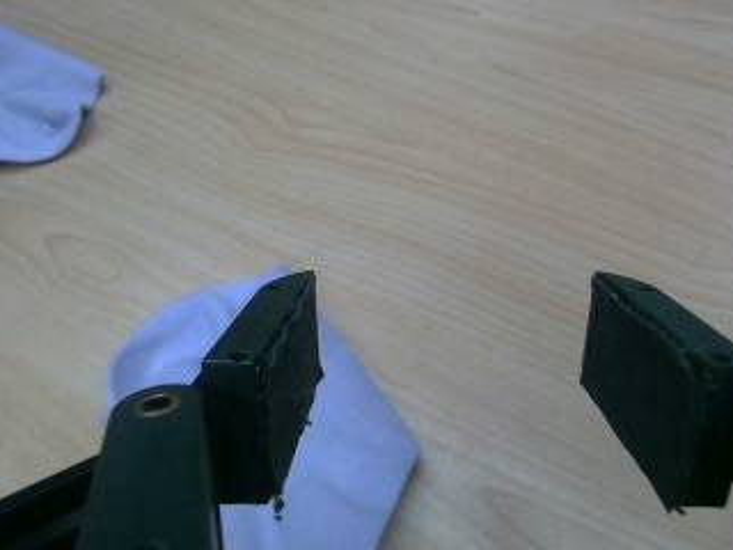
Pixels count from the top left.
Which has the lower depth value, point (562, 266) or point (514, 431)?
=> point (514, 431)
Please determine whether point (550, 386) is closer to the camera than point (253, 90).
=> yes
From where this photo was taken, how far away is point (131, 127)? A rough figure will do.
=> 282 mm
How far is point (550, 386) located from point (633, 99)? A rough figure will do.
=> 186 mm
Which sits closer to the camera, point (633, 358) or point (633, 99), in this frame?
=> point (633, 358)
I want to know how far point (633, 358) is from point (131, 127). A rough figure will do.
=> 282 mm
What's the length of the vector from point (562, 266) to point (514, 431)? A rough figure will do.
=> 75 mm
